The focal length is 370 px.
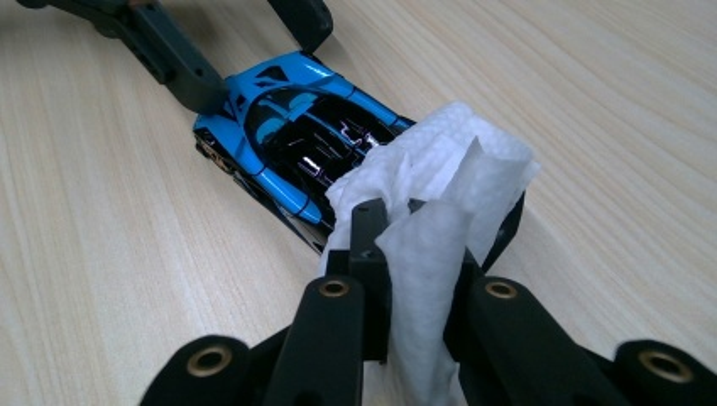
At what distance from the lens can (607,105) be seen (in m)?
0.18

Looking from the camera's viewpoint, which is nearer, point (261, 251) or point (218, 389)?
point (218, 389)

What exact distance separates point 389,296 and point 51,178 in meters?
0.19

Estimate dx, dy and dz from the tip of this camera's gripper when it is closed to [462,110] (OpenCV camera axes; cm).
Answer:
(2.5, -3.6, 0.5)

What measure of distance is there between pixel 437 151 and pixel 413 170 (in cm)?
1.0

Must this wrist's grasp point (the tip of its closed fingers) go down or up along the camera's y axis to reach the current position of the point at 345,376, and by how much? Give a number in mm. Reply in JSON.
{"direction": "down", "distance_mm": 17}

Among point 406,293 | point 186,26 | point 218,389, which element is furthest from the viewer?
point 186,26

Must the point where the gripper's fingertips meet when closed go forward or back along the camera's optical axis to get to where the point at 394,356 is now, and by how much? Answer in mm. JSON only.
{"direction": "back", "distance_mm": 30}

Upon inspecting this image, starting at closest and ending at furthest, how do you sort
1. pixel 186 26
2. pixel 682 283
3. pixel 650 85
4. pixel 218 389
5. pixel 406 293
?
pixel 218 389 < pixel 406 293 < pixel 682 283 < pixel 650 85 < pixel 186 26

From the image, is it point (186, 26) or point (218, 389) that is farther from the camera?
point (186, 26)

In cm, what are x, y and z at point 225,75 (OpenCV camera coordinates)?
(-7.5, -7.2, 20.7)

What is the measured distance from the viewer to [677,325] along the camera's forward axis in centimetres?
13.1

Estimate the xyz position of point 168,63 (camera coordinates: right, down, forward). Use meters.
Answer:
(-0.072, -0.053, 0.139)

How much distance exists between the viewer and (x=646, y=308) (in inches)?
5.31

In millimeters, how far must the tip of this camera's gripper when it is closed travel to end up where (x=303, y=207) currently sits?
34

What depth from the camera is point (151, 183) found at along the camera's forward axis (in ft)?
0.57

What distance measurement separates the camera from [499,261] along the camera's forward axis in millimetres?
147

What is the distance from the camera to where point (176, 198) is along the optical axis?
0.552 feet

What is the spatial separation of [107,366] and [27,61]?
200mm

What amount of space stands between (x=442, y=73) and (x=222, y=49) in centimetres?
13.0

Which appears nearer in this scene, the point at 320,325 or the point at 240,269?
the point at 320,325

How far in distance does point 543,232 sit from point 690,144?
8.9 centimetres

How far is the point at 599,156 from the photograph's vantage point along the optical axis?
0.17 meters

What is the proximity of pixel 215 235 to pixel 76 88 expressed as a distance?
0.14m

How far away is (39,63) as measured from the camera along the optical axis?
0.22 metres

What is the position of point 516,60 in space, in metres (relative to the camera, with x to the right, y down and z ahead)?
(0.088, -0.079, 0.202)

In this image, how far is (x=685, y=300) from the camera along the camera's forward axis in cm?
13.6
